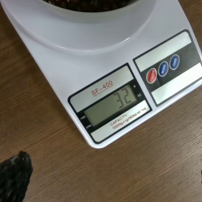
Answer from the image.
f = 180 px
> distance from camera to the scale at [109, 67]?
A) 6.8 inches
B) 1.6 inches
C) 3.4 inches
A)
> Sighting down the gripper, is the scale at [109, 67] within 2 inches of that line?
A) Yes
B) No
A)
